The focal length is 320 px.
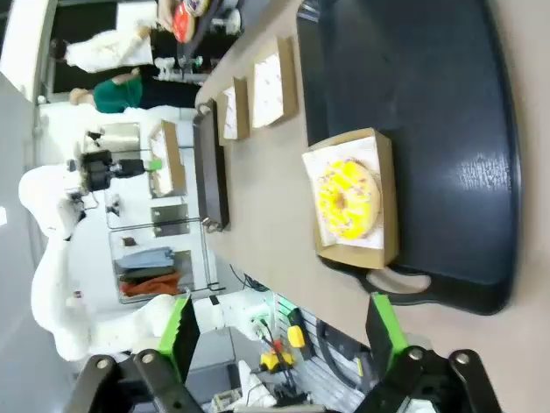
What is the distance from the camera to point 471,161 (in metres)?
0.238

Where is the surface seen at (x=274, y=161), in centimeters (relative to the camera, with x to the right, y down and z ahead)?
(-0.1, -8.4, 59.6)

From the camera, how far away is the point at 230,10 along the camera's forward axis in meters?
2.793

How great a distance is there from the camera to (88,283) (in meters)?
3.758

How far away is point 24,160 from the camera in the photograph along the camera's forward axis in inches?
118.17

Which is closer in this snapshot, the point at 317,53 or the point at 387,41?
the point at 387,41

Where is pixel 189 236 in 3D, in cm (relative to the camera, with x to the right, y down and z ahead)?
(-121.4, 42.0, 438.9)

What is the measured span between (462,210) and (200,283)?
450.9cm

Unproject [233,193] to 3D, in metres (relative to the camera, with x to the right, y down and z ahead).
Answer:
(-0.110, -0.035, 0.837)

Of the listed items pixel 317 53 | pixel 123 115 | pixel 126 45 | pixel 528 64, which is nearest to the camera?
pixel 528 64

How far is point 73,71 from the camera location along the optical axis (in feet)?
11.532

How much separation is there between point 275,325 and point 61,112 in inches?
165.33

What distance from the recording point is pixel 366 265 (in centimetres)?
33.4

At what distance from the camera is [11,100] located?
2519 mm

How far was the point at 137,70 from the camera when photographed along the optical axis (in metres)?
2.504

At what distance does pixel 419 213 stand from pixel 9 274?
11.445 feet

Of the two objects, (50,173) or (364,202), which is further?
(50,173)

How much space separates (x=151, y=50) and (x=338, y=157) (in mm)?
2197

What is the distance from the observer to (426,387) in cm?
8.1

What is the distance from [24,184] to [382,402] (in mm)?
790

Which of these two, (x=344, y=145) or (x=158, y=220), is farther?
(x=158, y=220)

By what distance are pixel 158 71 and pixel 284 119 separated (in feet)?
9.033

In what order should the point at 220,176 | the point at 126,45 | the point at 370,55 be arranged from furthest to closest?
the point at 126,45 > the point at 220,176 > the point at 370,55
